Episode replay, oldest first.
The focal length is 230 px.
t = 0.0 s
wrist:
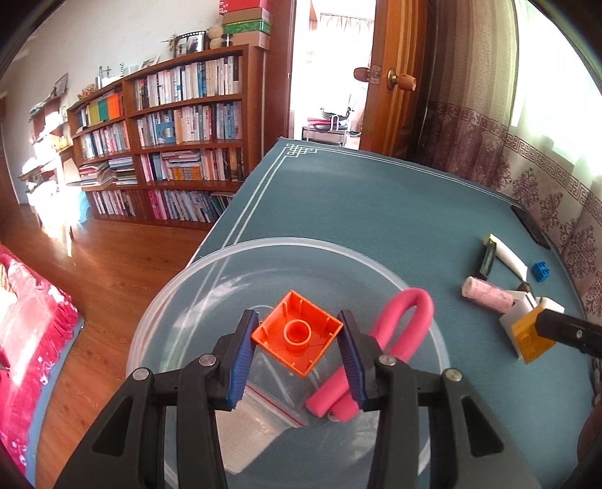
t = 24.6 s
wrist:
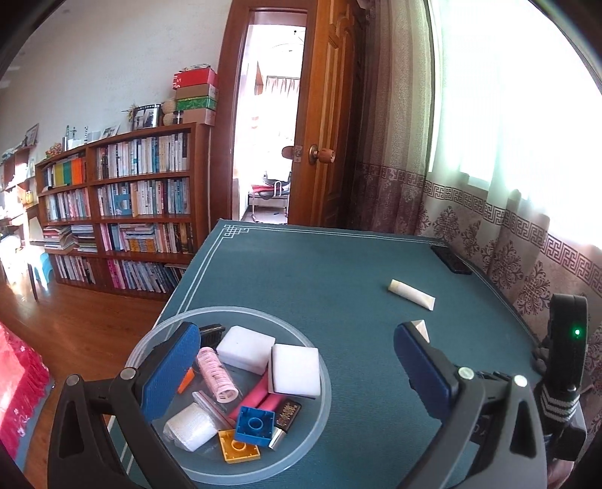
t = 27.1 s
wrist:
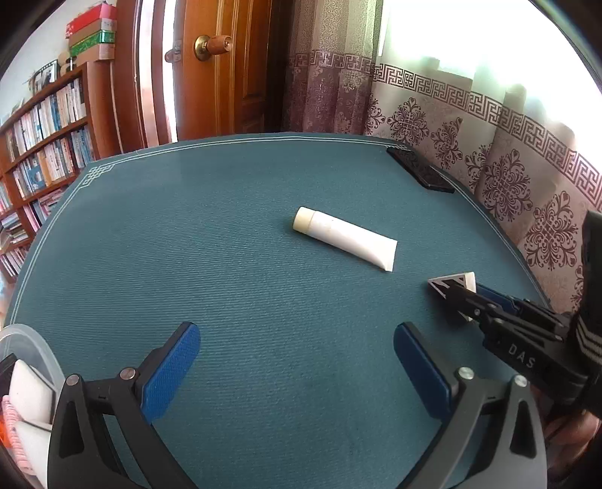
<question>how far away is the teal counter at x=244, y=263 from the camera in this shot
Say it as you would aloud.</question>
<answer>One hundred ninety-three millimetres.</answer>
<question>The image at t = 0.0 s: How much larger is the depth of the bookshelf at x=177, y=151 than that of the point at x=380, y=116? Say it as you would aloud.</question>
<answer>Five hundred eighty-three millimetres.</answer>
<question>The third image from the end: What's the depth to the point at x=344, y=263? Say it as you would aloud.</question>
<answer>Two hundred millimetres.</answer>
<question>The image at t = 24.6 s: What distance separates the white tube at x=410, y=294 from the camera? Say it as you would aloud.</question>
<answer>Three hundred ninety-nine millimetres.</answer>
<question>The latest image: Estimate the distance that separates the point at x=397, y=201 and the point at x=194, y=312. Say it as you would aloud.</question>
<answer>Two hundred seventy-eight millimetres.</answer>
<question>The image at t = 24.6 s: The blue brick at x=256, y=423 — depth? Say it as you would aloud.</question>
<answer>One hundred sixty-two millimetres.</answer>
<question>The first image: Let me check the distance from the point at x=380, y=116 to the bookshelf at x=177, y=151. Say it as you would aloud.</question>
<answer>One thousand one hundred twenty-six millimetres.</answer>
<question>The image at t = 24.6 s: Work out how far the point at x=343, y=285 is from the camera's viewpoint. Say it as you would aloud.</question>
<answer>Four hundred thirty-five millimetres.</answer>
